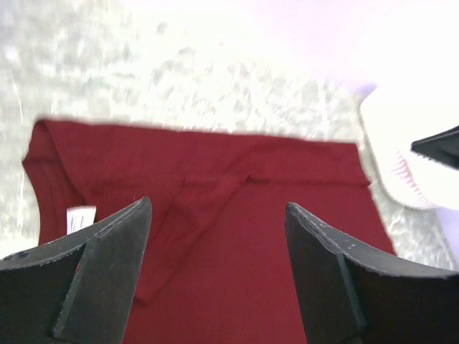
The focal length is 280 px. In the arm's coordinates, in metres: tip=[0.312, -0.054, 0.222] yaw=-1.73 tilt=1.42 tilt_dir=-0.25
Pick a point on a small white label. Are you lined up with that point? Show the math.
Small white label: at (81, 217)
Going straight down, the gripper lands at: (127, 270)
Error right in the picture ~ -0.059 m
Error up in the picture ~ 0.048 m
Picture right, in the arm's axes = (cos(yaw), sin(yaw)) = (cos(-1.73), sin(-1.73)) = (-0.159, -0.987)
Picture up, in the arm's axes = (-sin(yaw), cos(yaw)) = (0.987, -0.159)
Move = error right * picture right + error up * picture up = -0.059 * (-0.159, -0.987) + 0.048 * (0.987, -0.159) = (0.057, 0.051) m
Target = tip + move = (0.312, -0.054) + (0.057, 0.051) = (0.369, -0.003) m
Distance to move = sqrt(0.057**2 + 0.051**2) = 0.076 m
Lined up (within 0.02 m)? 0.076 >= 0.02, so no
